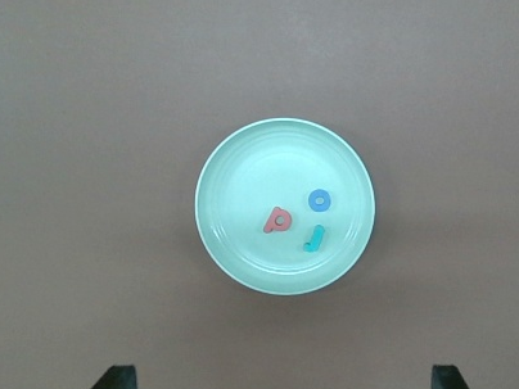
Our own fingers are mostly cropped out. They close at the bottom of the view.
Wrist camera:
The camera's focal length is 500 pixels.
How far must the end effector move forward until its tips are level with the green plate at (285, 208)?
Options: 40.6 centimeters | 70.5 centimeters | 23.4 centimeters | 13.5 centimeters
40.6 centimeters
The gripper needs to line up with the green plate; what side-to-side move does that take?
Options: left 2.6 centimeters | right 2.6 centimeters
left 2.6 centimeters
